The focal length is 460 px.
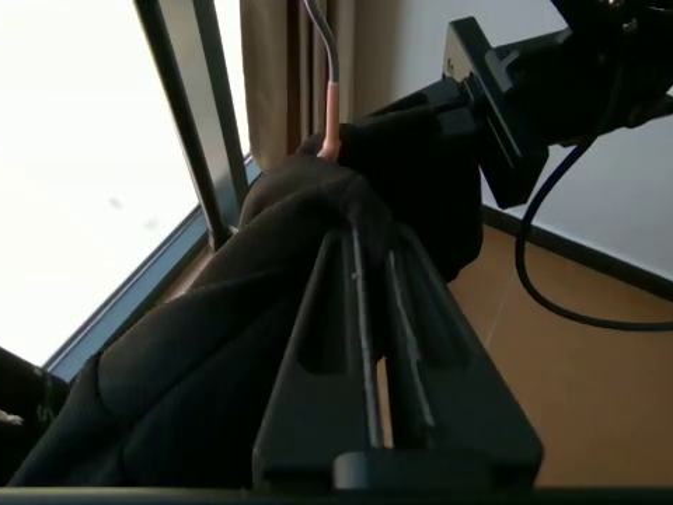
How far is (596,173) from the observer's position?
4.079ft

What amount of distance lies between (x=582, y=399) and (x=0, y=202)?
1.569 meters

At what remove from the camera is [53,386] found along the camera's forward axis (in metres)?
0.661

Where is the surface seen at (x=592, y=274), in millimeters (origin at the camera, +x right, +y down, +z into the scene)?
(828, 71, 1465)

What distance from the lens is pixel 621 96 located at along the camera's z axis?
258 mm

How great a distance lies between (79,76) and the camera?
1.077 m

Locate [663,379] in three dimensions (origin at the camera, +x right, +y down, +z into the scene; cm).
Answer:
(92.1, 35.8, 126.8)

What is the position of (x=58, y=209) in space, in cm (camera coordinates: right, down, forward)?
(-73.0, -11.2, 118.4)

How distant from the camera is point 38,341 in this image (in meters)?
1.293

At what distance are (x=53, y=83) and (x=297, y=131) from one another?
2.126ft

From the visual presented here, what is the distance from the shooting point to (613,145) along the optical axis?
3.800 feet

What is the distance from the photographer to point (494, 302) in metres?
1.424

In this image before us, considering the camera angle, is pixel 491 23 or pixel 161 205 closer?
pixel 491 23

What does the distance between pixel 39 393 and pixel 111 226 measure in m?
0.813

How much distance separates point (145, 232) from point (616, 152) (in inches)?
54.36

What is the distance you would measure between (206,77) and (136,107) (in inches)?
10.31

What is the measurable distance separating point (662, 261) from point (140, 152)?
5.119 ft

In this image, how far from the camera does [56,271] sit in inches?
49.33

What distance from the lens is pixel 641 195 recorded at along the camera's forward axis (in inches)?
48.08
